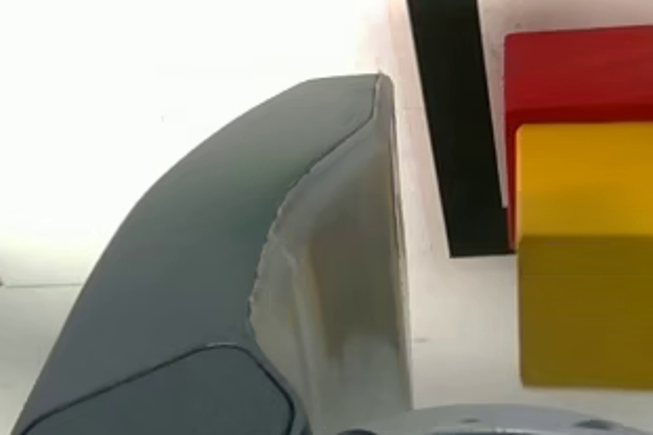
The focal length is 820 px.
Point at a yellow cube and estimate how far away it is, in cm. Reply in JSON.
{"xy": [628, 232], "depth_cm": 14.6}
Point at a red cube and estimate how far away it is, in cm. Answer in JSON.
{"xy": [582, 74], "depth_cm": 19.0}
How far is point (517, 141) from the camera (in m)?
0.18
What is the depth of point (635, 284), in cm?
15.1
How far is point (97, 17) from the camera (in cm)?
22.7
